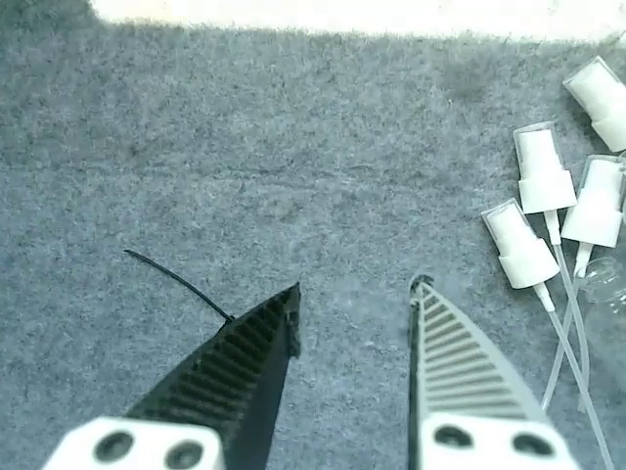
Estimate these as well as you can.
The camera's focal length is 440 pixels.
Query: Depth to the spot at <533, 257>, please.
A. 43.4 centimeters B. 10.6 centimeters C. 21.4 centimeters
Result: C. 21.4 centimeters
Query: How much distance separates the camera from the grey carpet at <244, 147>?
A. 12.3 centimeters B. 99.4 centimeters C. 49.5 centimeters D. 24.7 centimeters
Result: D. 24.7 centimeters
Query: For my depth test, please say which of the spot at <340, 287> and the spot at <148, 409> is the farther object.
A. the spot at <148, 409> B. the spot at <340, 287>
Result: B. the spot at <340, 287>
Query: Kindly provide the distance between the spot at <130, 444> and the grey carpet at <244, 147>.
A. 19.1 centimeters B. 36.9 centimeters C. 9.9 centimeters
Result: A. 19.1 centimeters
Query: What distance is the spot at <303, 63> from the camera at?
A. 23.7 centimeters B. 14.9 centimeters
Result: A. 23.7 centimeters
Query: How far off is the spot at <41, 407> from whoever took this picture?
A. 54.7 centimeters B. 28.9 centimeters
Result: B. 28.9 centimeters
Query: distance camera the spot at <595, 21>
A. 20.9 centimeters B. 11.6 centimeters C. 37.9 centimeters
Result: A. 20.9 centimeters
